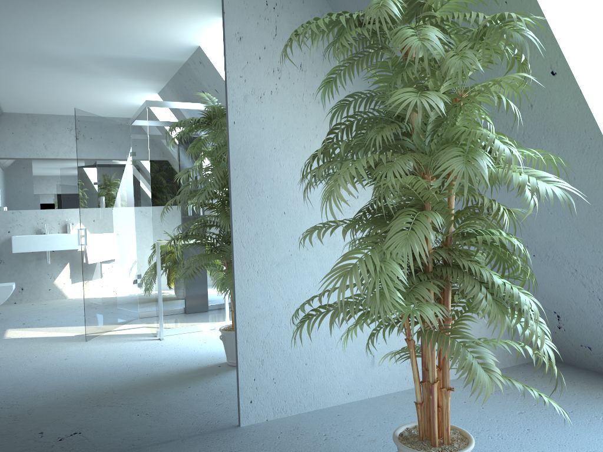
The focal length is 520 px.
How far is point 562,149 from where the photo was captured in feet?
7.68

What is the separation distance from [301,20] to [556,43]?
4.27ft

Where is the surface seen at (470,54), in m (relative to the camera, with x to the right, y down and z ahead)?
(0.47, -0.48, 1.46)

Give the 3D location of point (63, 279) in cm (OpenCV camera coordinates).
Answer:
(-105, 23, 230)

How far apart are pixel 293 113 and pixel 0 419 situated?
195 centimetres

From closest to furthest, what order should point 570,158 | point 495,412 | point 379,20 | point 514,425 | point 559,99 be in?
point 379,20 < point 559,99 < point 570,158 < point 514,425 < point 495,412

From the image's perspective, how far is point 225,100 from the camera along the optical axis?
8.59ft

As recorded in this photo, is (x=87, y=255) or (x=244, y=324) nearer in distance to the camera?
(x=87, y=255)

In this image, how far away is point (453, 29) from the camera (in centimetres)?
179

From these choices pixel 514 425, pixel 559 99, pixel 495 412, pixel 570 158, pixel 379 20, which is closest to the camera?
pixel 379 20

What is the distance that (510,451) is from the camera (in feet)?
7.49

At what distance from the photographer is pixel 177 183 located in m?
2.52

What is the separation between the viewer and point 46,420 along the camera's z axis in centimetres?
228

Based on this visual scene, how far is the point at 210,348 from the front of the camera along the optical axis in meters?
2.60

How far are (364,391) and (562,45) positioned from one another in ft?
6.60

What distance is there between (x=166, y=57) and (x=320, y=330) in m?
1.60

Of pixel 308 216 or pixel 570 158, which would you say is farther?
pixel 308 216

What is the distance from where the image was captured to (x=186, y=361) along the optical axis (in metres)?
2.55

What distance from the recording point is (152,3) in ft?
8.06

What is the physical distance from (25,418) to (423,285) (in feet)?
5.89

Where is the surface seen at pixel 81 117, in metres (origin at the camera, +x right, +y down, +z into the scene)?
(-0.98, -0.48, 2.33)

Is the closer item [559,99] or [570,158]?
[559,99]

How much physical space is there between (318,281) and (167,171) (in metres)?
0.98
